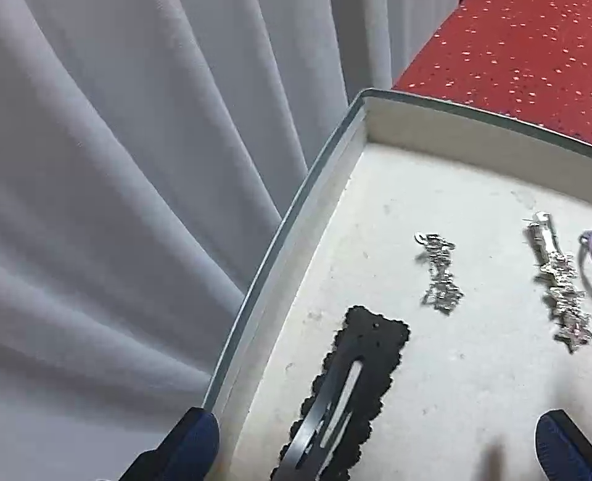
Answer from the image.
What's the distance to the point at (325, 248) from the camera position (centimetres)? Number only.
17.5

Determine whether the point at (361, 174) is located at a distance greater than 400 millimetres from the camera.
No

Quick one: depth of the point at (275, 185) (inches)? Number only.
17.8

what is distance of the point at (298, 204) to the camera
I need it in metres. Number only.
0.154

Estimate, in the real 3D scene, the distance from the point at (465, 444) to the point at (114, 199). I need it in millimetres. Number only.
267

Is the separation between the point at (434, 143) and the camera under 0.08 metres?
No

